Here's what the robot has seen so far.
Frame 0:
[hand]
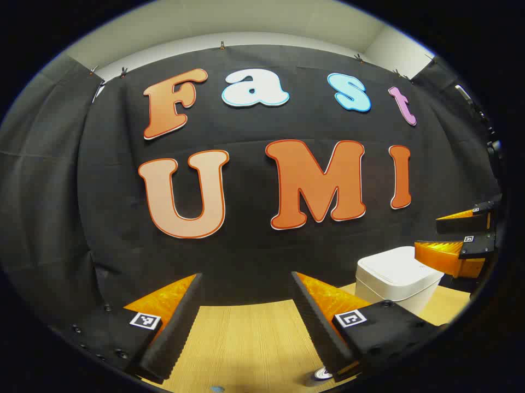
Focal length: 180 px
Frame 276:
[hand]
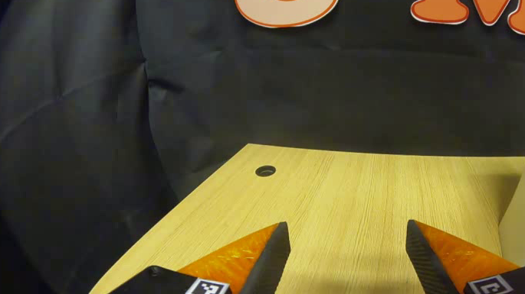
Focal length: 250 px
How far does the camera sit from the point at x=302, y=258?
36.3 cm
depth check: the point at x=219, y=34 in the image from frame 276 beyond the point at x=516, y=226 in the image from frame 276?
yes
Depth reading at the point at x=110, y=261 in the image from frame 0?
41.5 cm
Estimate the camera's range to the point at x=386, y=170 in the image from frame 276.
53.5 cm
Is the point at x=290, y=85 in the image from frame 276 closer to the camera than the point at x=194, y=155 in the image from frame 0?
no
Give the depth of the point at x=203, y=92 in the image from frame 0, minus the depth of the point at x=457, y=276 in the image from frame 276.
40.5 cm
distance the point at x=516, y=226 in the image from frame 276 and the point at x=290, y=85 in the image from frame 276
57.0 cm
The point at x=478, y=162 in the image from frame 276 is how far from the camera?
45.0 cm
